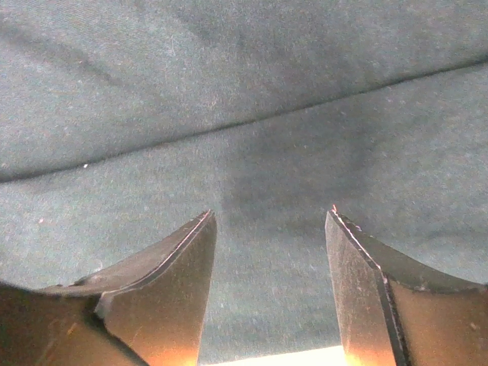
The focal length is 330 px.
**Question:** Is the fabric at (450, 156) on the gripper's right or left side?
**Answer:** right

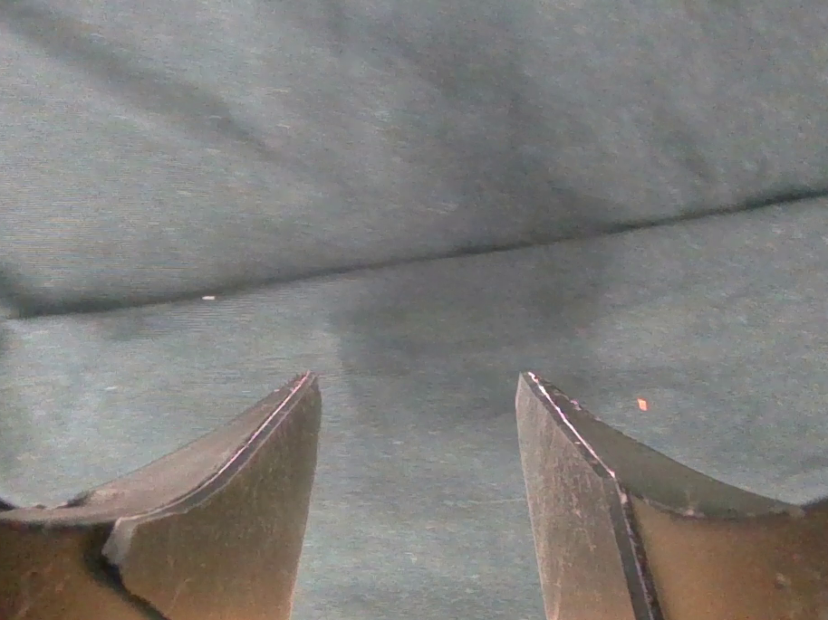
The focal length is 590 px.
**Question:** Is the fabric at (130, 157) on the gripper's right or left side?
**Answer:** left

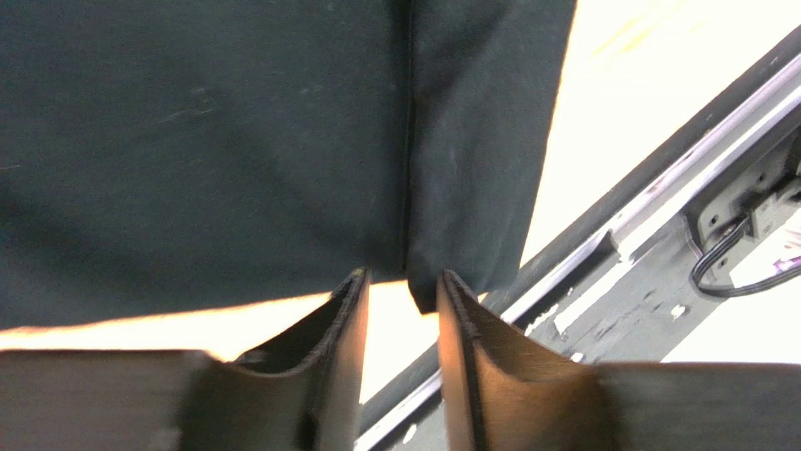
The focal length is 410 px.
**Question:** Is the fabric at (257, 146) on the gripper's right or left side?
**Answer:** left

